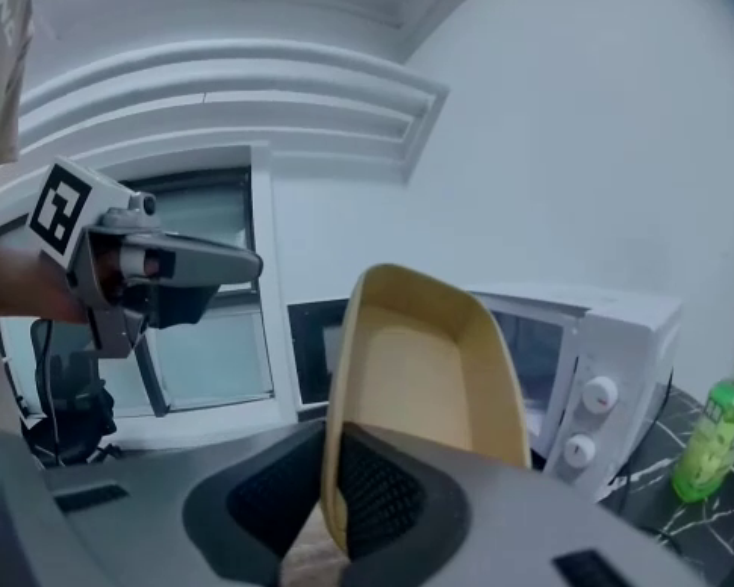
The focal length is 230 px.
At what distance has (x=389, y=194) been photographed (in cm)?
150.3

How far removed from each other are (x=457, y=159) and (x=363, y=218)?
2.120 feet

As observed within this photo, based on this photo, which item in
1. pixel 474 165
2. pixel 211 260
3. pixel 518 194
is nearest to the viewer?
pixel 211 260

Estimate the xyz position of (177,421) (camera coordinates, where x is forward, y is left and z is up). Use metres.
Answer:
(1.123, 1.290, -0.888)

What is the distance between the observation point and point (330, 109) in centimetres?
120.4

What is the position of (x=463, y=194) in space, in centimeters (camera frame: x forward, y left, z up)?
(114.0, -51.6, 52.0)

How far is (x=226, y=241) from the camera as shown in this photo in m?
1.359

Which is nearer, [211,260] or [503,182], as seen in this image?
[211,260]

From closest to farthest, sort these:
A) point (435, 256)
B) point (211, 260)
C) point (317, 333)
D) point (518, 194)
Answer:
point (211, 260)
point (317, 333)
point (518, 194)
point (435, 256)

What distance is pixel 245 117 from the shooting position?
106.8 centimetres

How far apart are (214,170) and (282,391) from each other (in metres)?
1.520

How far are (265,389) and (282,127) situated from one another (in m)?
1.831

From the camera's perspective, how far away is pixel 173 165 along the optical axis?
3.381 feet

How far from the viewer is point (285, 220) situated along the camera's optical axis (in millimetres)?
1237

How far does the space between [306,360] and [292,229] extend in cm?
99.9

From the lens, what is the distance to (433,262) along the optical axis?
1.421 meters

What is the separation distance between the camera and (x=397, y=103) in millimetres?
1181

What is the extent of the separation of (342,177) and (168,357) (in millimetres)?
1731

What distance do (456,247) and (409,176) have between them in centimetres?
65.4

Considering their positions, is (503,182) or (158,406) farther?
(158,406)

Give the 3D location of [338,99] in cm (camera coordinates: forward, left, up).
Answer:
(118.7, 14.1, 121.4)

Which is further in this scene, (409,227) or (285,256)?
(409,227)

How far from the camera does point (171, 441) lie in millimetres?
964
